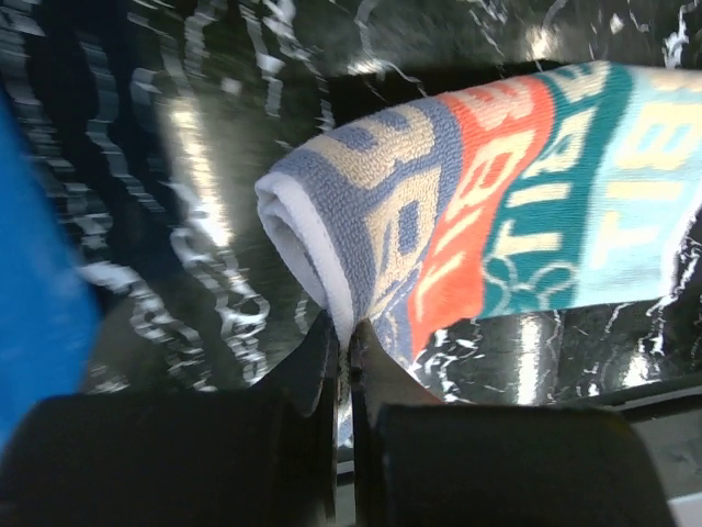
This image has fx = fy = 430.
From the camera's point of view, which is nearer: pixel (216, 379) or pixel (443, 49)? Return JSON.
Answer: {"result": "pixel (443, 49)"}
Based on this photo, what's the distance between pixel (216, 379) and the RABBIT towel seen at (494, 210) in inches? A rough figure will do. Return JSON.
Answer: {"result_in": 8}
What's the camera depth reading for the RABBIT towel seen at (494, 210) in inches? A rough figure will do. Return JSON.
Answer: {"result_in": 9}
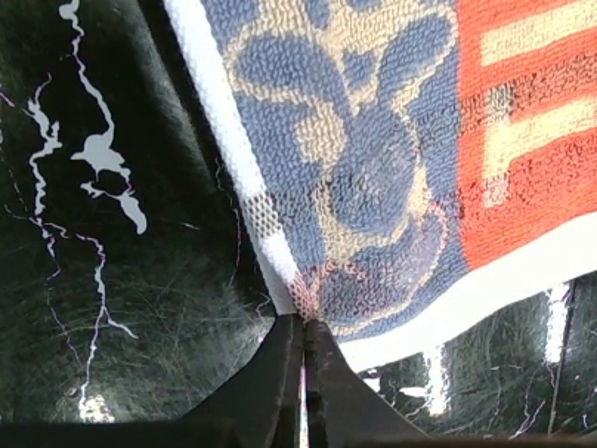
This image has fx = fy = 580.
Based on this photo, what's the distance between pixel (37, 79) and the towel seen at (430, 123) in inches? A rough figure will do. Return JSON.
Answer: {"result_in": 4}
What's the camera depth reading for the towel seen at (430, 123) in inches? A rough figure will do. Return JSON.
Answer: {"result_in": 6}
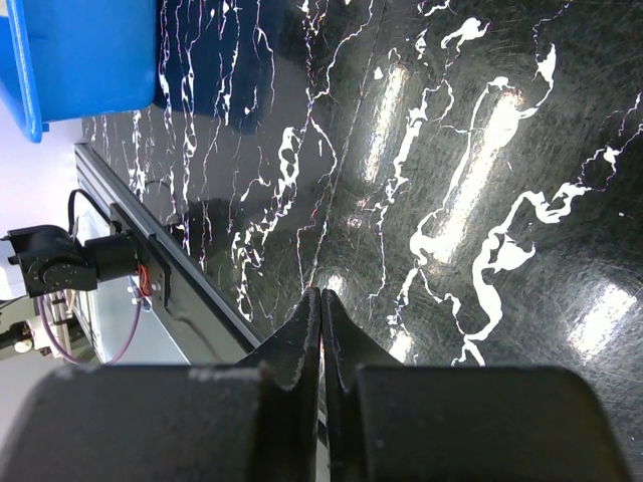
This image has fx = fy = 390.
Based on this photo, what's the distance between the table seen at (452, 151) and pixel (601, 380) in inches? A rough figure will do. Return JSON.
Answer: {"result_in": 5}
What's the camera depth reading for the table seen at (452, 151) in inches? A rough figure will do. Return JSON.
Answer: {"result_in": 8}
